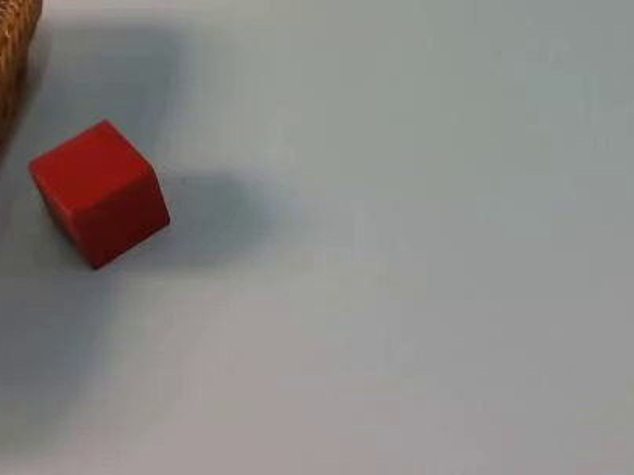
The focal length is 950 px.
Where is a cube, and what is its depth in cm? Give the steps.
Location: (100, 189)
Endpoints: (71, 141), (135, 243)
Span in pixels = sqrt((135 - 71)^2 + (243 - 141)^2) = 120 px
True span ≈ 6.6 cm
Distance from the camera = focal length * true span / span in pixels = 950 * 6.6 / 120 = 52.2 cm
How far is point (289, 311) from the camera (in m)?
0.496
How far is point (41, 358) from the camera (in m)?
0.487
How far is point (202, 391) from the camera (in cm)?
46.9
